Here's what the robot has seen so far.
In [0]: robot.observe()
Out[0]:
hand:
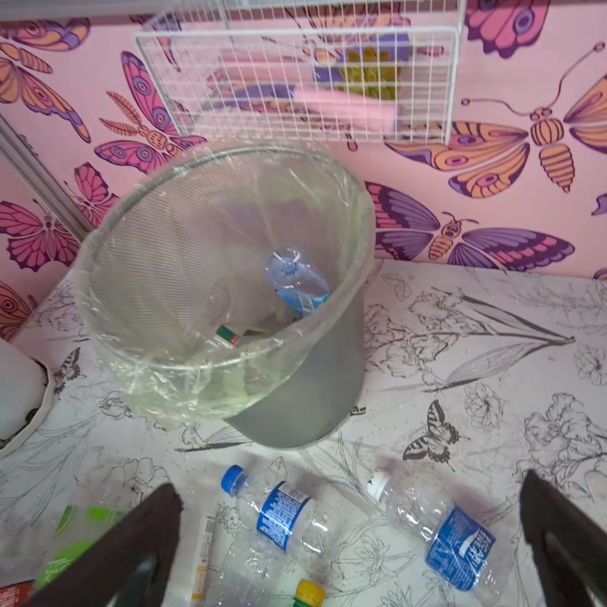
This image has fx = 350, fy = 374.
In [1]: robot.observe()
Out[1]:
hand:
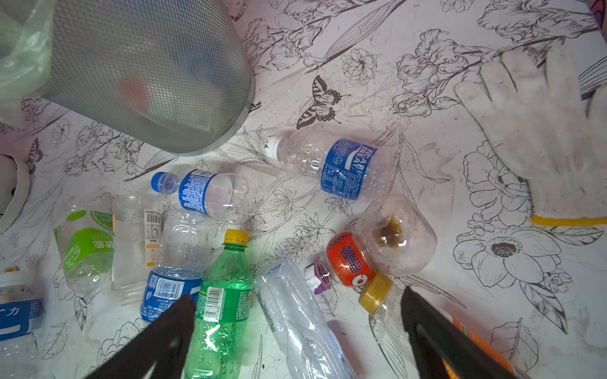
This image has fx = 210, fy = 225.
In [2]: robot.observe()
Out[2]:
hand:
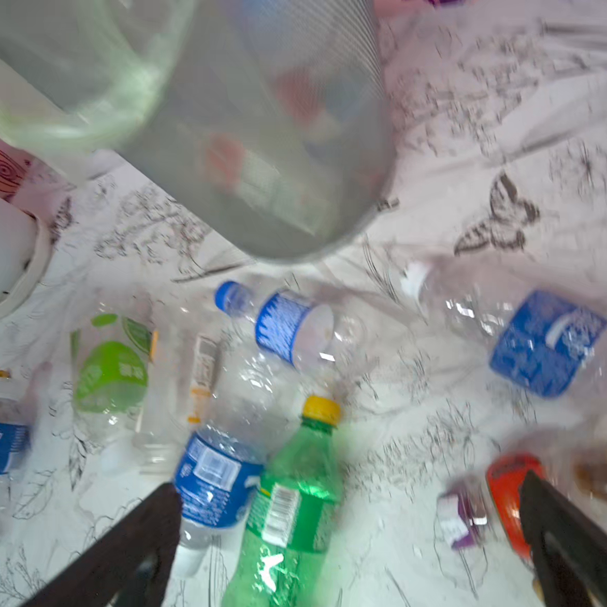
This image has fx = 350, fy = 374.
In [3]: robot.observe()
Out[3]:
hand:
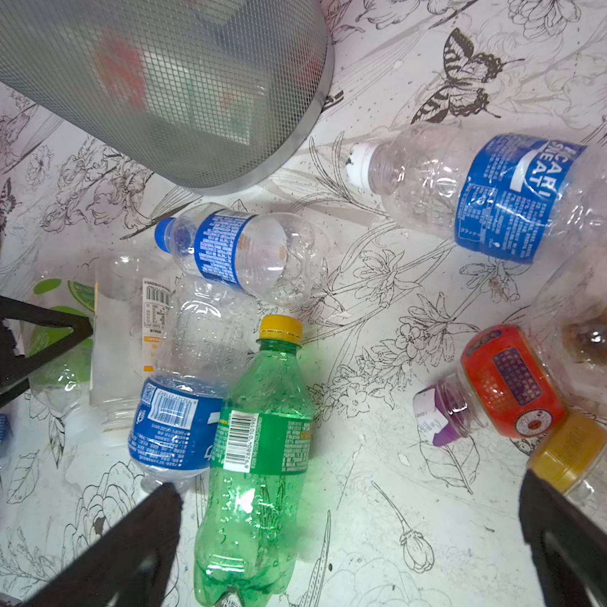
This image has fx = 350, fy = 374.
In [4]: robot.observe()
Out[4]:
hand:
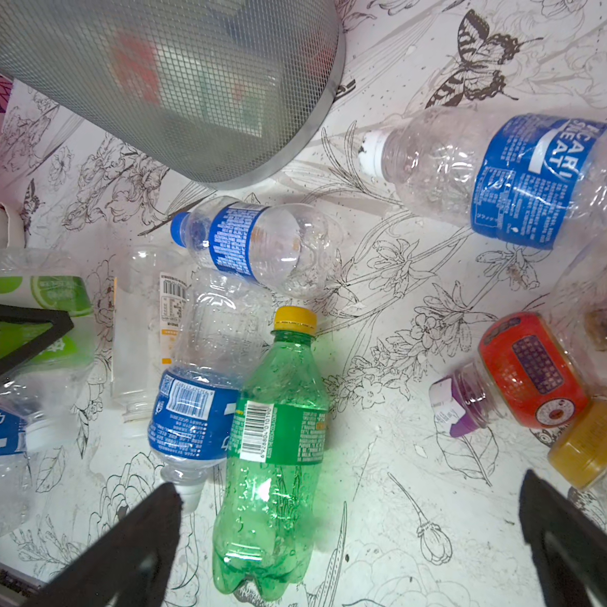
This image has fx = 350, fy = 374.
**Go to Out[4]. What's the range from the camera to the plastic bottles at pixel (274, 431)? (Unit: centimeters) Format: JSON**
{"answer_cm": 20.8}

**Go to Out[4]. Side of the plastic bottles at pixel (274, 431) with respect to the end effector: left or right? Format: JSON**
{"answer": "left"}

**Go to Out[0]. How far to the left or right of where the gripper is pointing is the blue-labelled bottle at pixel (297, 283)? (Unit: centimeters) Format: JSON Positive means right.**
{"right_cm": -6.6}

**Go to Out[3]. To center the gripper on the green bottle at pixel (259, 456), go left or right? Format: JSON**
{"answer": "left"}

